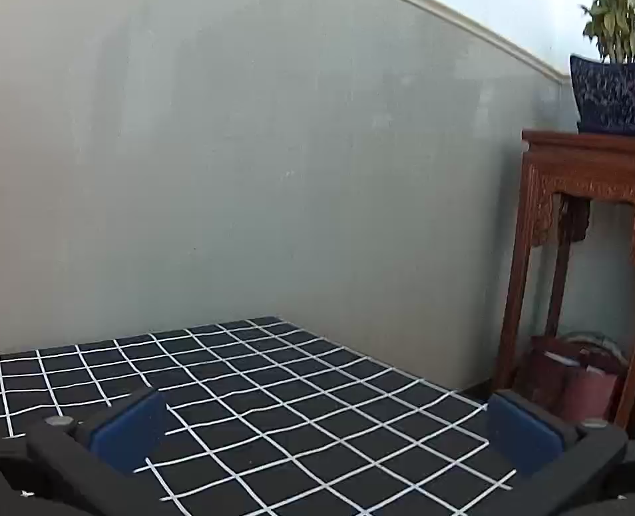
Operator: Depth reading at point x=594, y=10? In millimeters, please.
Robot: 802
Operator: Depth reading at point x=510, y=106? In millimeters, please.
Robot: 1008
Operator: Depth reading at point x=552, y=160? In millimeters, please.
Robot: 825
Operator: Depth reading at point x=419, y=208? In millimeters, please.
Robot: 851
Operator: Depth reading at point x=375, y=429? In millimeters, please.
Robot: 372
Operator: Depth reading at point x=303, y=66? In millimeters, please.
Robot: 659
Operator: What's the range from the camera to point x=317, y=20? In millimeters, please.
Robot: 659
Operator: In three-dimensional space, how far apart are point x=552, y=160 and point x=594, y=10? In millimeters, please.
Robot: 352
